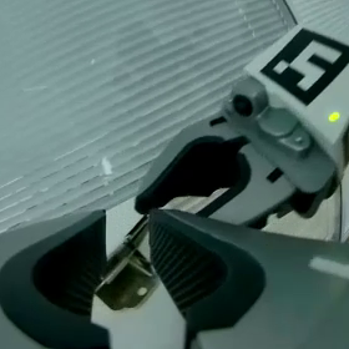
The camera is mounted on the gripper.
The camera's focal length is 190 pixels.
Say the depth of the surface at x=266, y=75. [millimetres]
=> 110 millimetres
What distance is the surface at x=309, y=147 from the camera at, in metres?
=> 0.105 metres
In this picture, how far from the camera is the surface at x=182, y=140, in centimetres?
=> 16.7 centimetres
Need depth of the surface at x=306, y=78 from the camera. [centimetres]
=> 9.5 centimetres
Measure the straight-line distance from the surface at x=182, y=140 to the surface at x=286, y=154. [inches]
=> 3.3 inches
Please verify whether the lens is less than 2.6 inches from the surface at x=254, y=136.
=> no
